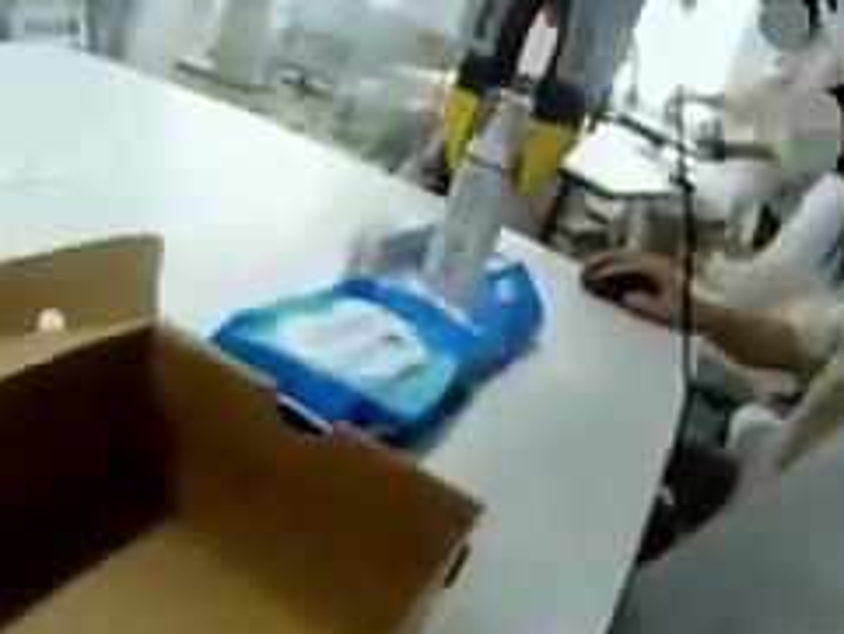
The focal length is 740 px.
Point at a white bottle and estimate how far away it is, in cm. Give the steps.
Position in the image: (460, 250)
Opposite edges: (441, 298), (520, 96)
Span in the image = √((520 - 441)² + (298 - 96)²) = 217 px
Physical span ≈ 11.9 cm
Distance = focal length · physical span / span in the image = 740 · 11.9 / 217 = 40.6 cm
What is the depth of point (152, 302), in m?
0.300
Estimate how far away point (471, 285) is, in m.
0.405
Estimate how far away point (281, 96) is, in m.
4.271
